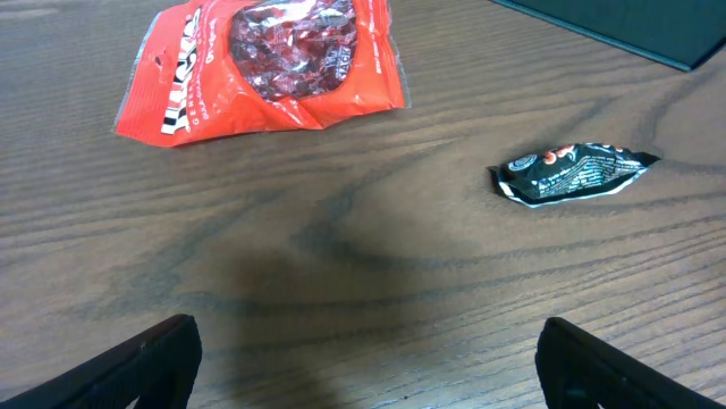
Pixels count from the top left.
Need depth of pixel x=658, y=49 from the camera.
a: 25 centimetres b: 51 centimetres
Answer:
a: 25 centimetres
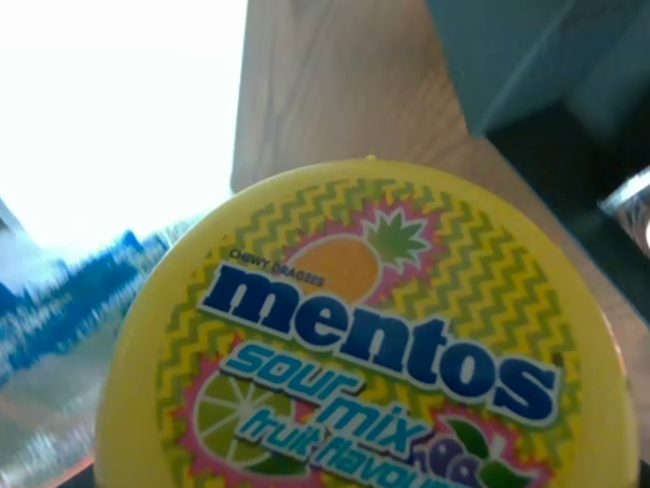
Need depth of pixel x=80, y=186 from the camera.
a: 51 centimetres b: 80 centimetres
Answer:
b: 80 centimetres
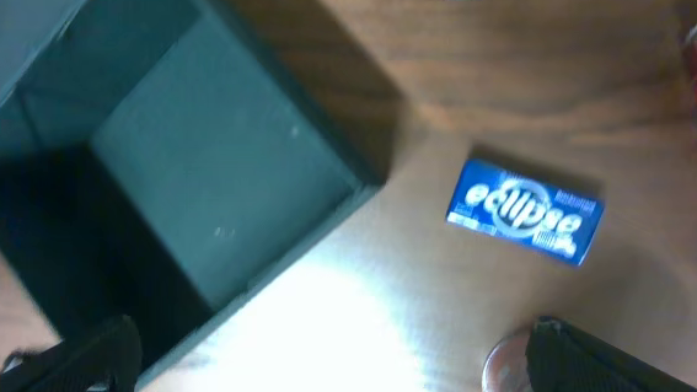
Need depth of pixel x=471, y=199 from the camera.
a: 37 centimetres b: 23 centimetres
Answer:
b: 23 centimetres
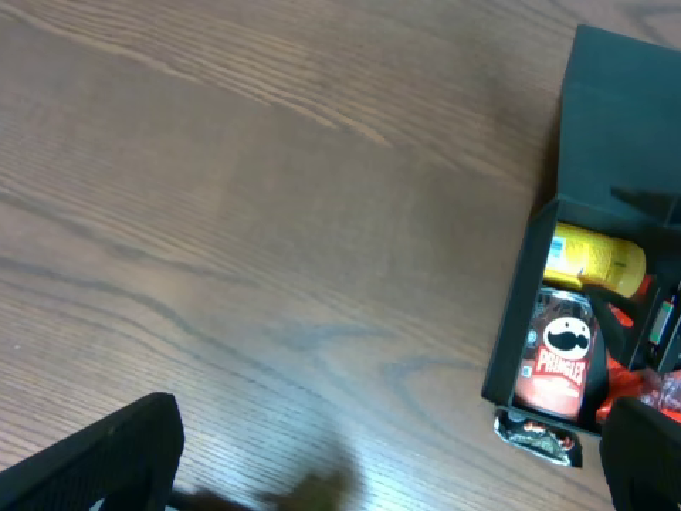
Need depth of pixel x=51, y=239 from the camera.
a: 160 centimetres b: 89 centimetres c: 50 centimetres d: 287 centimetres
Answer:
c: 50 centimetres
